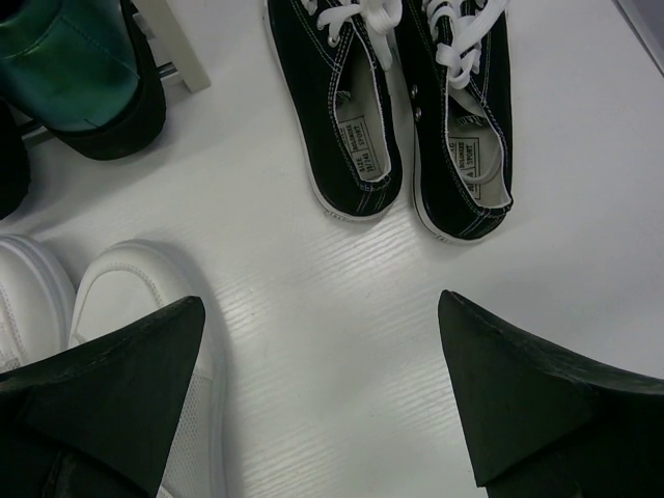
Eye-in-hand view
If the pinched black sneaker located at (x=333, y=54) and the dark shoe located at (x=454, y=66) swapped places, which way would the pinched black sneaker located at (x=333, y=54) have to move across the image, left or right?
right
If you walked around to the far side and faced the camera, would the white sneaker located at (x=132, y=280) be on your left or right relative to the dark shoe?
right
Viewing this photo on a small screen that starts at the top and scrolls down, which of the white sneaker located at (x=132, y=280) or the dark shoe comes into view last?
the white sneaker
Which side of the white sneaker located at (x=132, y=280) needs a block so the pinched black sneaker located at (x=333, y=54) can't slide sideways into it, left or right, from the camera's view?
right
After applying np.flipud to the image, which would appear lower, the dark shoe or the white sneaker located at (x=132, y=280)?
the dark shoe
